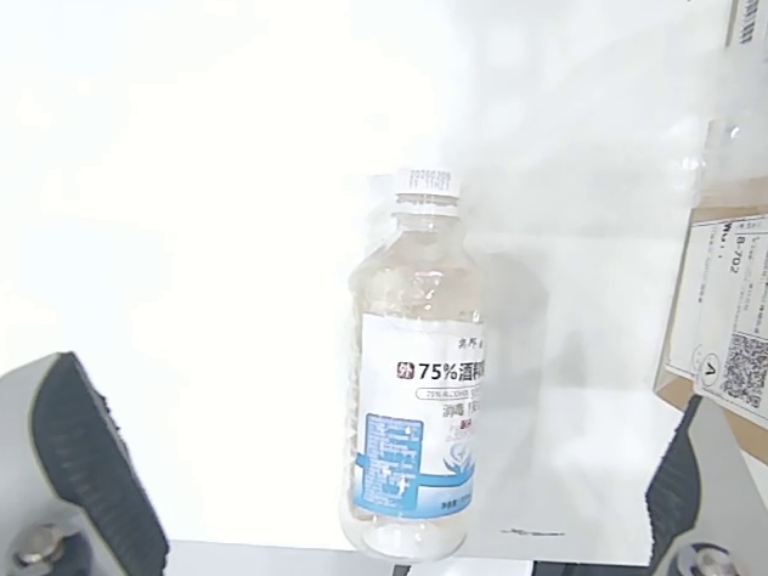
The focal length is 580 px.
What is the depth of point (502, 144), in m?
0.286
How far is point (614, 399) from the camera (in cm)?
31.5
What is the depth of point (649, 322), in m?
0.304
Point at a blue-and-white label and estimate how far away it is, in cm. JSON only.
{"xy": [418, 383], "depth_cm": 24.7}
